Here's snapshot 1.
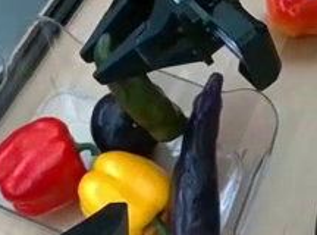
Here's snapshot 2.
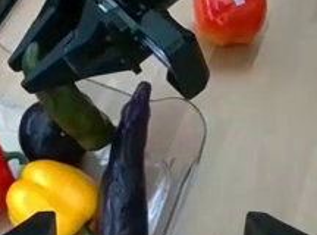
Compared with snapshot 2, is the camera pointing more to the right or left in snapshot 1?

Left

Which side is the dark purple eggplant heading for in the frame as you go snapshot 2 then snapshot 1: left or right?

Right

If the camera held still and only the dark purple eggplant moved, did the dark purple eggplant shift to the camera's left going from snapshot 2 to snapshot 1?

No

